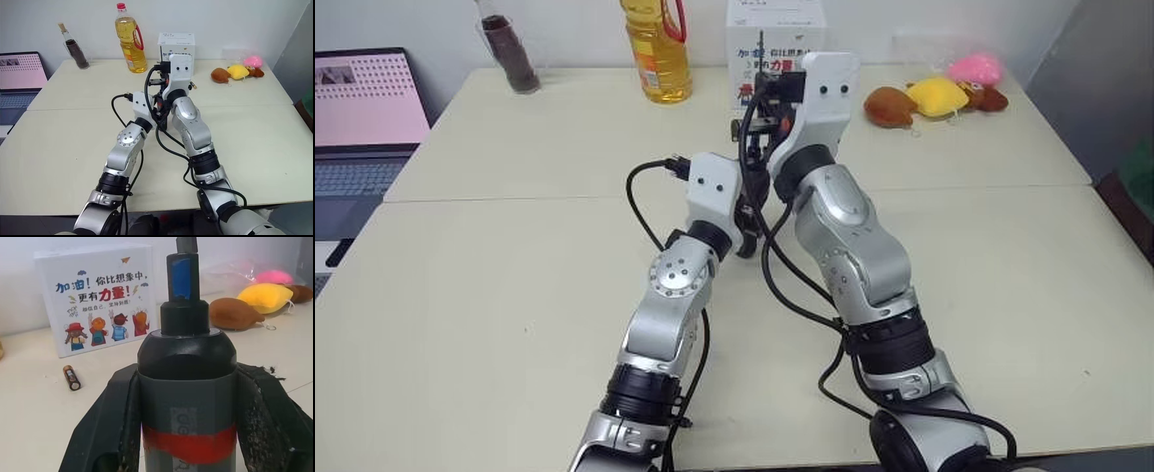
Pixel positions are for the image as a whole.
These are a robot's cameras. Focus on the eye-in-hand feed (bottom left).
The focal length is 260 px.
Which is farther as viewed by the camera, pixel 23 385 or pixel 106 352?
pixel 106 352

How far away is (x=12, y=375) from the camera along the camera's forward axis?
371 mm

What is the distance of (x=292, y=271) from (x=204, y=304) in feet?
2.666

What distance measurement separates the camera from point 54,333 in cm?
38.6

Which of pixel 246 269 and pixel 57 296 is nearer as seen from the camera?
pixel 57 296

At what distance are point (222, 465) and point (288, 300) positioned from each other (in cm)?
49.3

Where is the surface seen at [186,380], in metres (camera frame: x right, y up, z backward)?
(0.009, -0.008, -0.079)

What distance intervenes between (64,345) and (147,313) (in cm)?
14.1

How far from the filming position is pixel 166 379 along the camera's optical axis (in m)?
0.081

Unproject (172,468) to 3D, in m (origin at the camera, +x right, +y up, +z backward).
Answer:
(0.005, -0.038, -0.087)

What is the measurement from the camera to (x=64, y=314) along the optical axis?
38.0 cm

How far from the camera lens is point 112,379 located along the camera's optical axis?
0.275ft

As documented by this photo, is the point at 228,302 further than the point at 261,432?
Yes

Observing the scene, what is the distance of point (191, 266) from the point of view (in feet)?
0.265

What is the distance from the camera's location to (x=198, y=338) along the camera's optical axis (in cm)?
8.1

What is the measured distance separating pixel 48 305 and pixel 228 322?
289mm

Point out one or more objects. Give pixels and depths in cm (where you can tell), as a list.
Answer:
- electric screwdriver (187, 393): 7.9 cm
- small battery (72, 378): 33.1 cm
- white box (99, 297): 39.1 cm
- bench (12, 425)

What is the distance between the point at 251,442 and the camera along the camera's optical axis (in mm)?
77
